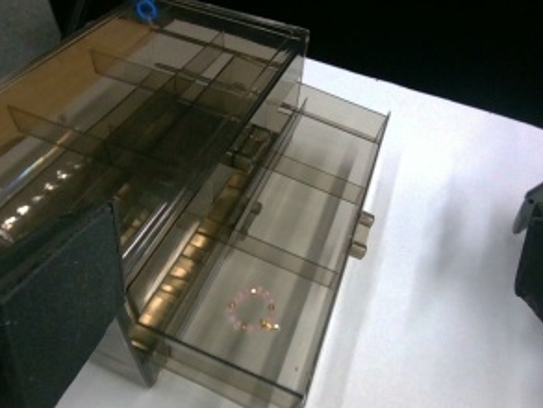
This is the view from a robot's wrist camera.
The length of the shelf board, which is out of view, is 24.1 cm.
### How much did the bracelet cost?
The photo can't tell that.

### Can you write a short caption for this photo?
A small bracelet lies in the open drawer of a see-through organizer.

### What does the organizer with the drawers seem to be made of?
Tinted clear plastic

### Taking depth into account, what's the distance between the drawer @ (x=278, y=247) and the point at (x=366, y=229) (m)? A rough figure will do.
0.06 meters

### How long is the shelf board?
24.1 cm

